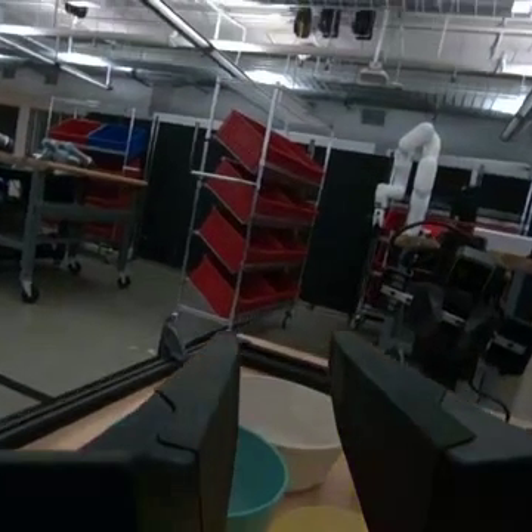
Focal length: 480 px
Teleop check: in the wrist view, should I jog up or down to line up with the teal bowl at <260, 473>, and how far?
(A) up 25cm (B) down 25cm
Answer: B
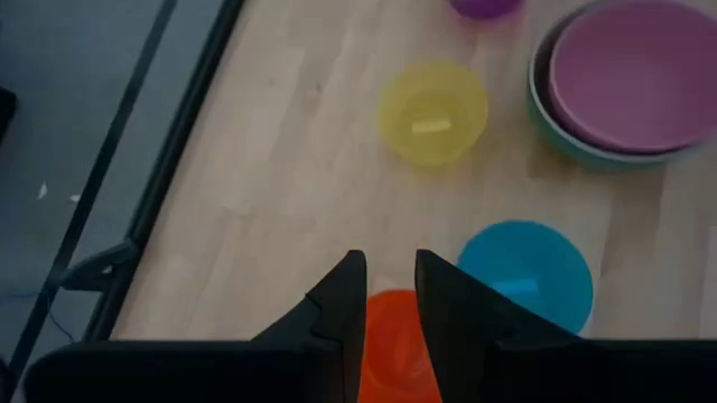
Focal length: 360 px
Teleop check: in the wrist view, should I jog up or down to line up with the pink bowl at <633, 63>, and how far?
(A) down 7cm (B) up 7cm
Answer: B
